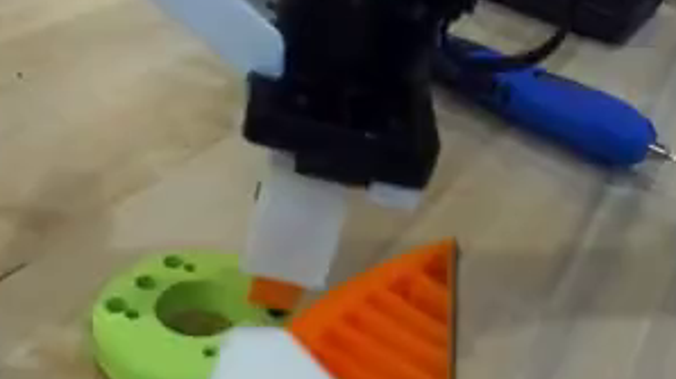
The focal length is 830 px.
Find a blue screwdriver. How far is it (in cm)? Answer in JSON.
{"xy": [581, 116], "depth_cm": 56.9}
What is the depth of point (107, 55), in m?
0.58
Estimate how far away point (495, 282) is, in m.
0.46
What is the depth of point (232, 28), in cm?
26.4
